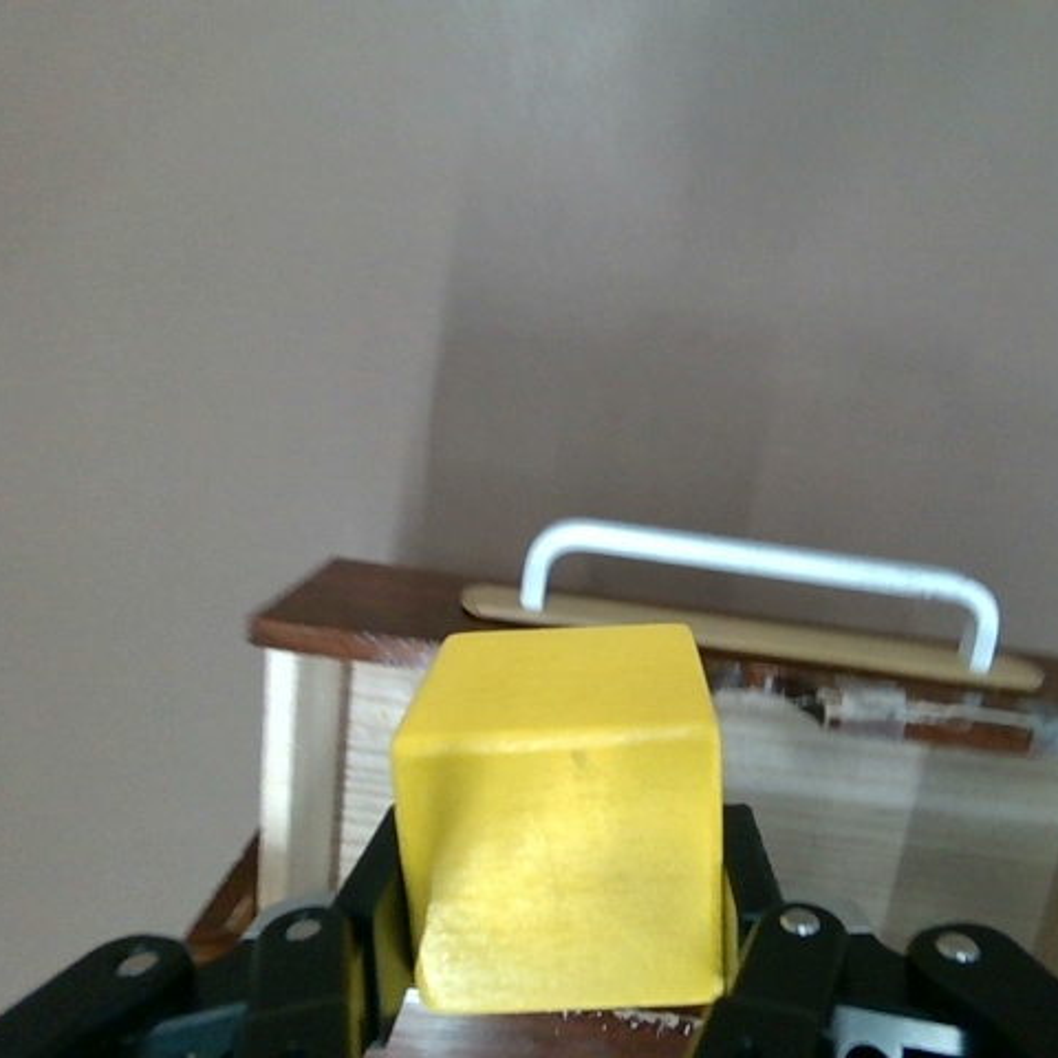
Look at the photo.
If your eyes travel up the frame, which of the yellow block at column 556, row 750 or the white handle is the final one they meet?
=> The white handle
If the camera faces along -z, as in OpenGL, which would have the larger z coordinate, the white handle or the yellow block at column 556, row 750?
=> The yellow block
